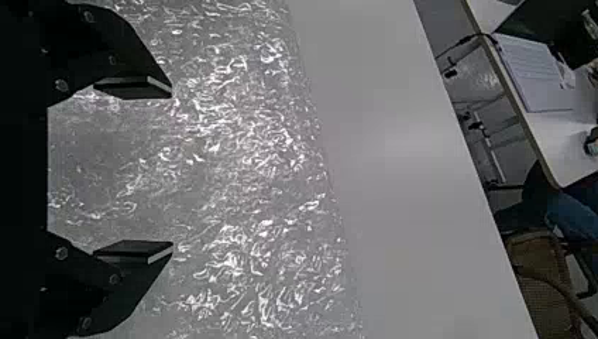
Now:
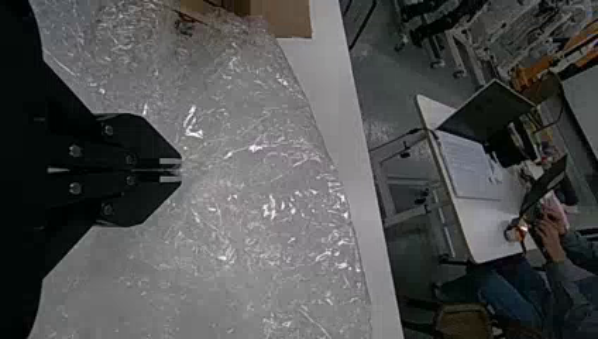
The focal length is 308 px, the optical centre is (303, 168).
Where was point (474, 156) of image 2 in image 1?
[540, 59]
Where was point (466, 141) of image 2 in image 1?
[529, 43]
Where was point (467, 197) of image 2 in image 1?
[537, 109]
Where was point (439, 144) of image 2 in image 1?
[499, 50]
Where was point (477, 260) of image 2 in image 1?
[558, 179]
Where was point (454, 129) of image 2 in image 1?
[515, 29]
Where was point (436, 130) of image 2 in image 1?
[493, 33]
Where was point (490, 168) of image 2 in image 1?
[559, 72]
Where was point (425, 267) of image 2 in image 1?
hidden
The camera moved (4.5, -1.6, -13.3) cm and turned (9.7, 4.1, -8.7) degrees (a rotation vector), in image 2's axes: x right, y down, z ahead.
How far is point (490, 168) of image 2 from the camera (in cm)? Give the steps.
Match in image 1: (559, 72)
Lens distortion: small
Without the rotation = (559, 72) rotated by (-9.7, -4.1, 8.7) degrees = (525, 165)
Disparity in x = 525 − 490 = 35 px
Pixels from centre = 525 − 303 = 222 px
Depth = (focal length × move right − pixels from centre × move ahead) ÷ disparity = (308 × 4.5 − 222 × (-13.3)) ÷ 35 = (1386 − (-2952.6)) ÷ 35 = 4338.6 ÷ 35 = 124.0 cm
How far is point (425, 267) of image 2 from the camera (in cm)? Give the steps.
Match in image 1: hidden, so can't triangulate
Depth by eye ≈ 198.0 cm
